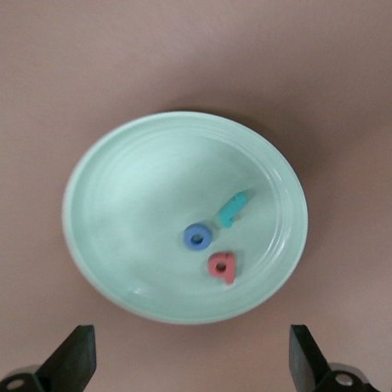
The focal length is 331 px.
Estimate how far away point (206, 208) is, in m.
0.285
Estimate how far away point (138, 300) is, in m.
0.305
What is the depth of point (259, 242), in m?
0.296
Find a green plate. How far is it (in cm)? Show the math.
Pixel: (110, 213)
Opposite edges: (63, 209), (307, 226)
Size in pixels = √((307 - 63)² + (226 - 209)²) = 245 px
True size ≈ 19.6 cm
Distance = focal length × true size / size in pixels = 331 × 19.6 / 245 = 26.5 cm
